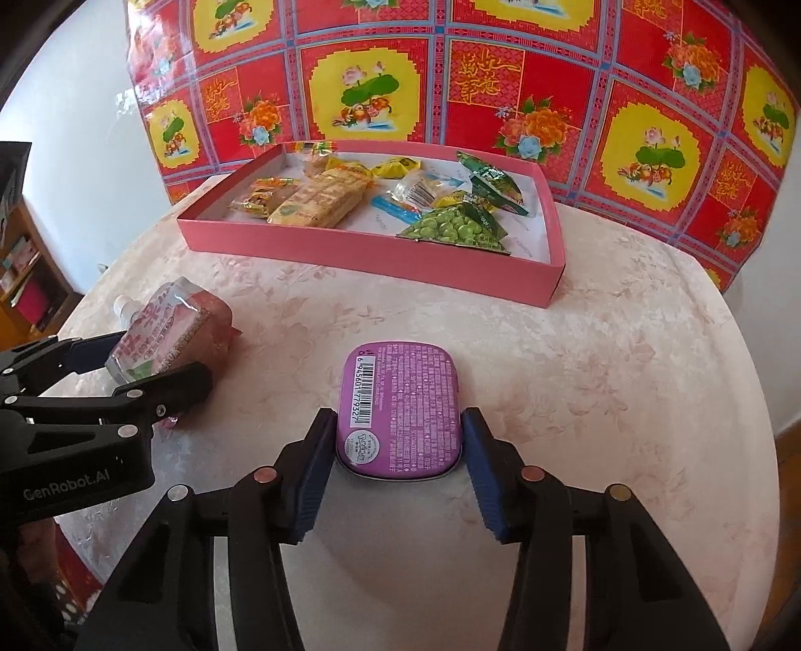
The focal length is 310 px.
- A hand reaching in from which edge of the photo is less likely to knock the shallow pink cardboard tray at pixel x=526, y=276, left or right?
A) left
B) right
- A)
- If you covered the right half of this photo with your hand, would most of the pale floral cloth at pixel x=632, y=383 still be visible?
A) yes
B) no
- B)
